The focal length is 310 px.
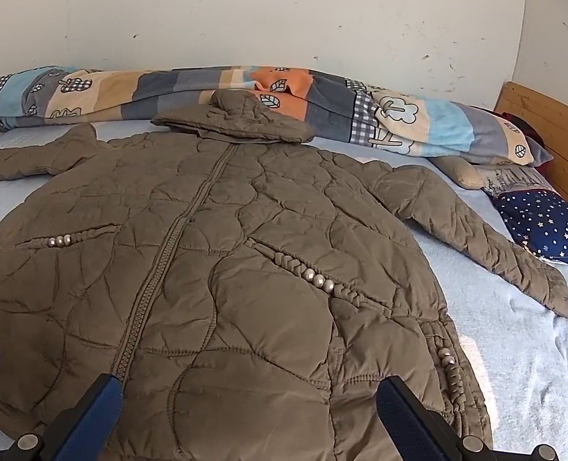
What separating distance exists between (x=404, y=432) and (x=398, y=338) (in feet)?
0.453

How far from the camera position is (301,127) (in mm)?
603

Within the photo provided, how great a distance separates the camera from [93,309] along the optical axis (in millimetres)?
183

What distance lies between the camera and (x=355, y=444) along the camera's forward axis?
0.464ft

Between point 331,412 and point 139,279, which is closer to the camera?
point 331,412

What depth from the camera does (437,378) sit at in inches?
7.53

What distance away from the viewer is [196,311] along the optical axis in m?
0.201

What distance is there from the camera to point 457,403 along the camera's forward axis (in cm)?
18.0

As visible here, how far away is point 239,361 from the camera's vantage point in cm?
17.1

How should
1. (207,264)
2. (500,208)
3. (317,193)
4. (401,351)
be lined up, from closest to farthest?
(401,351)
(207,264)
(317,193)
(500,208)

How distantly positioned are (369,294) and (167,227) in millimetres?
194

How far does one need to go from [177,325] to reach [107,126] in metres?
0.713

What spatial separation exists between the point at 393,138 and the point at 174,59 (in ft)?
2.871

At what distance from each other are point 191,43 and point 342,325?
119.5 centimetres

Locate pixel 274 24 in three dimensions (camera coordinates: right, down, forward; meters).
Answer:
(-0.008, -0.769, 0.952)

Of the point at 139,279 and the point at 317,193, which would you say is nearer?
the point at 139,279

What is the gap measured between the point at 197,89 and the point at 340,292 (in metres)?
0.685

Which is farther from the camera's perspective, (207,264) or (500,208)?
(500,208)

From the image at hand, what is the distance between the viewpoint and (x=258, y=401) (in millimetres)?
147

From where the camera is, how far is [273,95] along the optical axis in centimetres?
73.3

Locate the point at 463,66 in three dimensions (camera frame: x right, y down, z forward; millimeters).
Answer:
(688, -655, 905)

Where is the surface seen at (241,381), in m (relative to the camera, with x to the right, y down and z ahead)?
(-0.023, 0.085, 0.158)

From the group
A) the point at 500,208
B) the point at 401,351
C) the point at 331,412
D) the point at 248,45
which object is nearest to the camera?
the point at 331,412
